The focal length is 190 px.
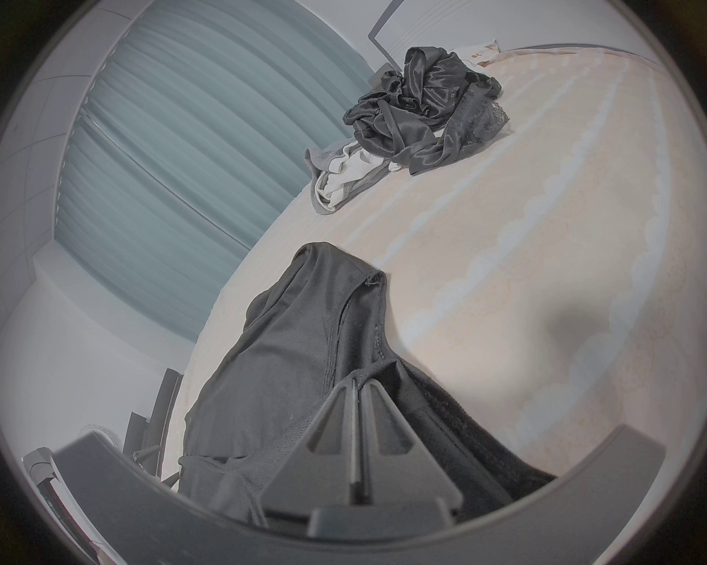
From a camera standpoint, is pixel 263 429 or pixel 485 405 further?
pixel 263 429

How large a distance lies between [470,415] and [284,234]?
2.086 ft

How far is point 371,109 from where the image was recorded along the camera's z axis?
0.765 ft

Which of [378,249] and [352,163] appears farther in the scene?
[352,163]

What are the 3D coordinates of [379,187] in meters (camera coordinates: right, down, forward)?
(0.040, -0.148, 0.273)

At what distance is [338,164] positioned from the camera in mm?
288

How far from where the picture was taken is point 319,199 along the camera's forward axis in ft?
1.129

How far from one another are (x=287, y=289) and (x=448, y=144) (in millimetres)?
263

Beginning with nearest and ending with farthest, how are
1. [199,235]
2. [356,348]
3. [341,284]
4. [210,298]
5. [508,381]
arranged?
[508,381] → [356,348] → [341,284] → [199,235] → [210,298]

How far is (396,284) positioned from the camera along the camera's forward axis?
0.475ft

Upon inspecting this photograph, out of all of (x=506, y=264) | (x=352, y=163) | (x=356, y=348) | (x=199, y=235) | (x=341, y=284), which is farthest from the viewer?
(x=199, y=235)

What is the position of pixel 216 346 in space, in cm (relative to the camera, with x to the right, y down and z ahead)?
(-41.6, 19.2, 48.6)

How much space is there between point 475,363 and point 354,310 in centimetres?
9.0

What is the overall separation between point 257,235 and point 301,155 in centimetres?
73.9

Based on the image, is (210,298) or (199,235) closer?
(199,235)

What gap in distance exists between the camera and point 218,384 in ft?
0.914

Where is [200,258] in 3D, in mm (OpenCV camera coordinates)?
(-1377, -226, 1420)

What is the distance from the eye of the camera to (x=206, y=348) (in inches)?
23.82

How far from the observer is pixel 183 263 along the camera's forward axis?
138.6 cm

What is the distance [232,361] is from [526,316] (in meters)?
0.378

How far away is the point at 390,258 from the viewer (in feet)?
0.543

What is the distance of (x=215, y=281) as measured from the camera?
5.200ft

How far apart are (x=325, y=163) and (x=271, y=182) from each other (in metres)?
1.279
